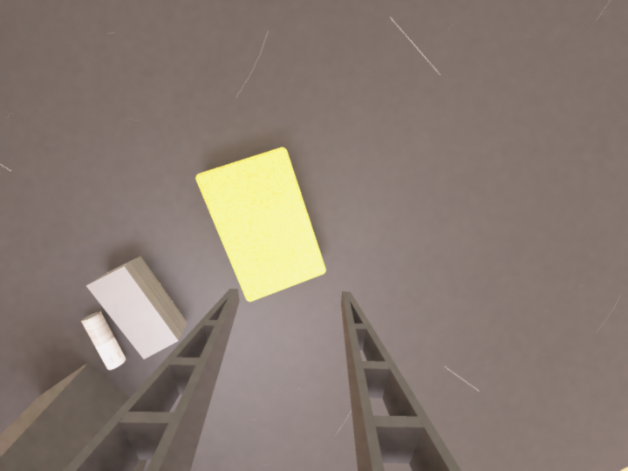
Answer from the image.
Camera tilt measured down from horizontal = 74°
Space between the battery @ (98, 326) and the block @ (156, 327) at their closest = 2.1 cm
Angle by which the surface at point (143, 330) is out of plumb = 90°
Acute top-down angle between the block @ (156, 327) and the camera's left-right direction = 64°
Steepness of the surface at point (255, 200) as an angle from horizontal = 0°
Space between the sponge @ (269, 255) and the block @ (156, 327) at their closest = 6.5 cm
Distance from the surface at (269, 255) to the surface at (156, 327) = 10.8 cm
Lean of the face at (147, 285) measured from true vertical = 0°
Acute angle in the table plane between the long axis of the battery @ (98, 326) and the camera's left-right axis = 74°
